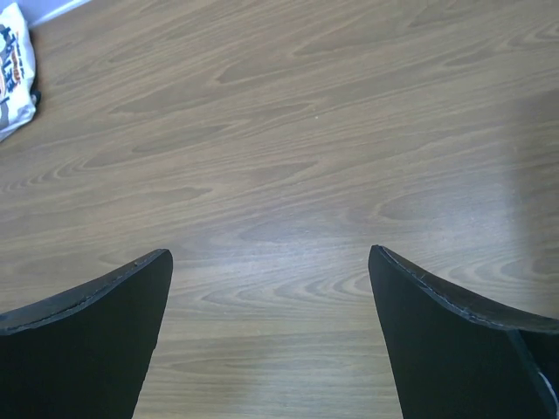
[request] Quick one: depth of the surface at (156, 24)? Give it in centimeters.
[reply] 51.9 cm.
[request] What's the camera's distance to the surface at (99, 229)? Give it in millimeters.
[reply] 480 mm.
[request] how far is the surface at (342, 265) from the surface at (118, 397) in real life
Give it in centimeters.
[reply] 27.0 cm.
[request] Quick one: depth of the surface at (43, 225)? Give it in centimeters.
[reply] 52.5 cm.
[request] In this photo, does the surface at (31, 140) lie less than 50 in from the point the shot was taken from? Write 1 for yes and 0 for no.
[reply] 1
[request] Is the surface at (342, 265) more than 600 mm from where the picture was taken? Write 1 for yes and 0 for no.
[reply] 0
